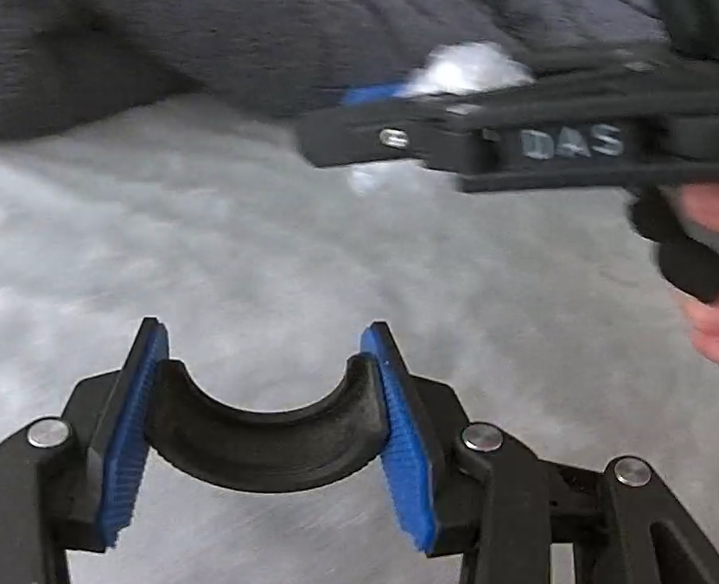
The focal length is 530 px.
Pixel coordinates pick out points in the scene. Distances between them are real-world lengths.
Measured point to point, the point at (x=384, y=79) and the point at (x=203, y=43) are 12.3 cm apart.
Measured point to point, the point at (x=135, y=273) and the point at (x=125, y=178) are 6.8 cm apart.
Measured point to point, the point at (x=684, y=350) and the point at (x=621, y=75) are 22.6 cm apart.
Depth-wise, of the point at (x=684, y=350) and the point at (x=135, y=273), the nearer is the point at (x=135, y=273).
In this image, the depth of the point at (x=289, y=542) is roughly 14.5 cm.
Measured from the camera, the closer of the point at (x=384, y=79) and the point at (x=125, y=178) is the point at (x=125, y=178).
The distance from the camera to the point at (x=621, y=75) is 10.5 cm.
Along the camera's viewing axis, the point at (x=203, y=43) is 24.0 cm out.
